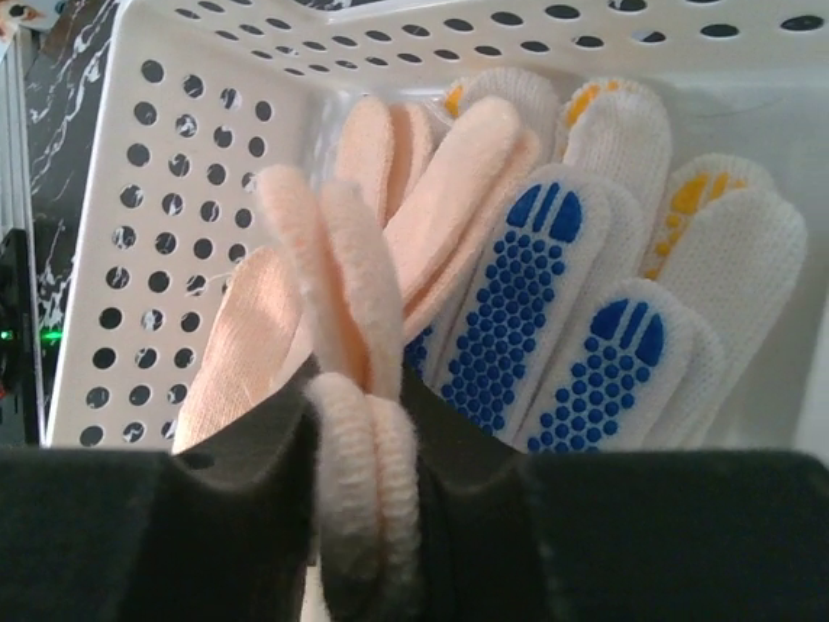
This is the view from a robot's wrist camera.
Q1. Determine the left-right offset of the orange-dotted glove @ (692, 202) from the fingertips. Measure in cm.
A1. Maybe 7.8 cm right.

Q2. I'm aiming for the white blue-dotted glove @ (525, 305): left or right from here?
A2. Going by the photo, right.

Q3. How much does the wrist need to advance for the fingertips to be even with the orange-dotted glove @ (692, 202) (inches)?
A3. About 0.7 in.

